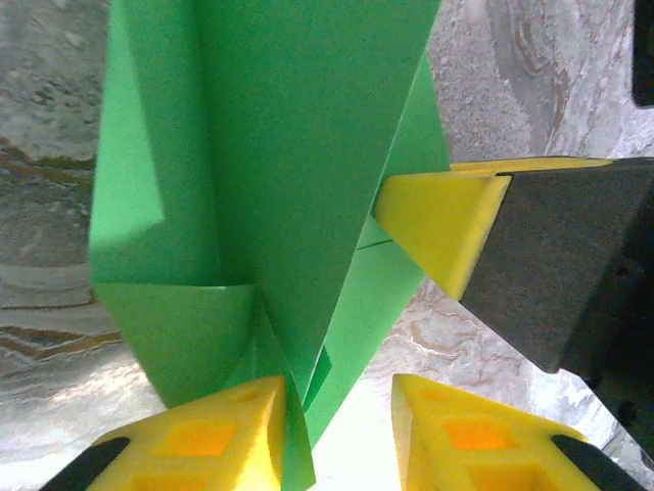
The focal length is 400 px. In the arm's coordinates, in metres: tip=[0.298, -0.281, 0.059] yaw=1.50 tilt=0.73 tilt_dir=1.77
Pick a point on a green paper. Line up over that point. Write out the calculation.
Green paper: at (200, 342)
Spot straight below the gripper: (302, 371)
Error right in the picture ≈ -0.023 m
Error up in the picture ≈ 0.014 m
Picture right, in the arm's axes = (cos(yaw), sin(yaw)) = (cos(1.50), sin(1.50)) = (0.071, 0.997)
Picture up, in the arm's axes = (-sin(yaw), cos(yaw)) = (-0.997, 0.071)
Move = error right × picture right + error up × picture up = -0.023 × (0.071, 0.997) + 0.014 × (-0.997, 0.071) = (-0.016, -0.022) m
Target = tip + move = (0.298, -0.281) + (-0.016, -0.022) = (0.282, -0.303) m
Length of the move = √((-0.016)² + (-0.022)²) = 0.027 m
Lined up already (within 0.02 m)? 0.027 ≥ 0.02, so no
